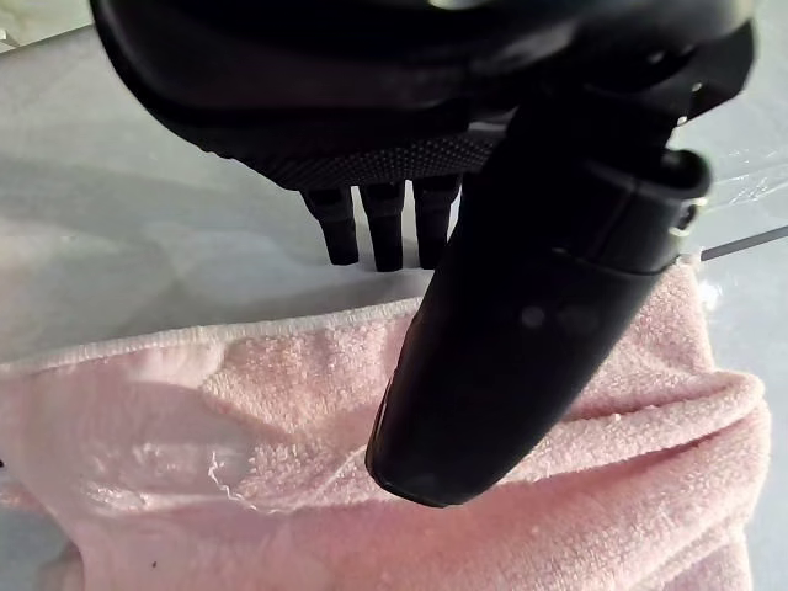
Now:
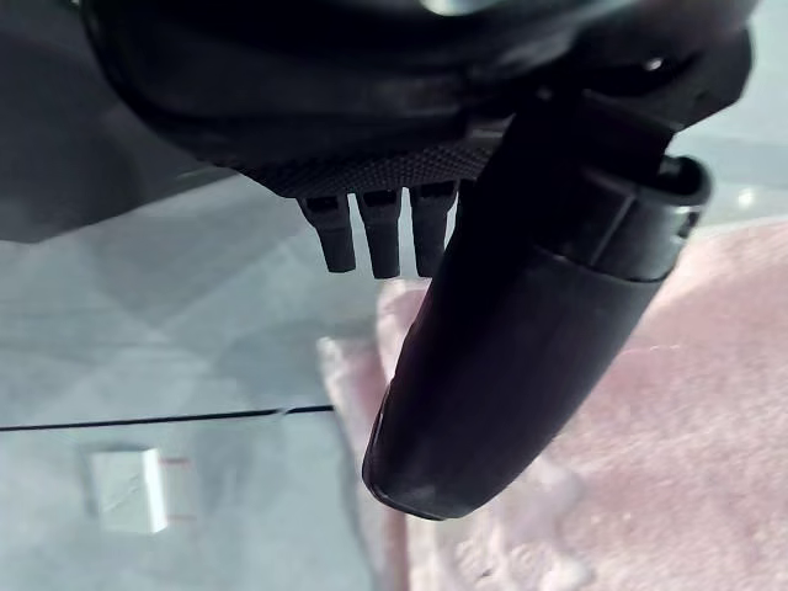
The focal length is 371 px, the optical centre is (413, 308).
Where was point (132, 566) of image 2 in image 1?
out of view
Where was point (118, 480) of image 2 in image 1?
out of view
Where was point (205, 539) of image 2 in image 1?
out of view
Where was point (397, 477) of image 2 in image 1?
on the gripper
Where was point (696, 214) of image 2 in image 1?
on the gripper
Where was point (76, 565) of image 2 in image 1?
out of view
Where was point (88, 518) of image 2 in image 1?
out of view
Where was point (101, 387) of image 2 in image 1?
out of view
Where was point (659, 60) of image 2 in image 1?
on the gripper
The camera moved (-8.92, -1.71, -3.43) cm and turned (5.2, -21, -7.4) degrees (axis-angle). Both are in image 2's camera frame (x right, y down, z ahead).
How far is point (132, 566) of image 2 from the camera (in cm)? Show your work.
Same point in image 1: out of view, so can't triangulate
Estimated depth: about 32.7 cm
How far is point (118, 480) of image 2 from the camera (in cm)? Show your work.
Same point in image 1: out of view, so can't triangulate
Estimated depth: about 33.6 cm
